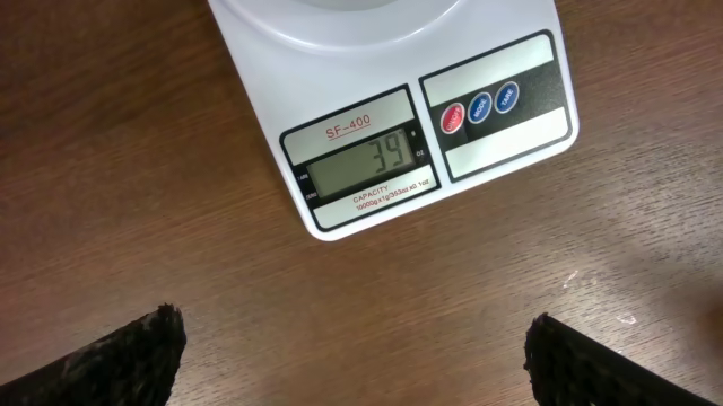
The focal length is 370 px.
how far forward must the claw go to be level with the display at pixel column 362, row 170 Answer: roughly 105 millimeters
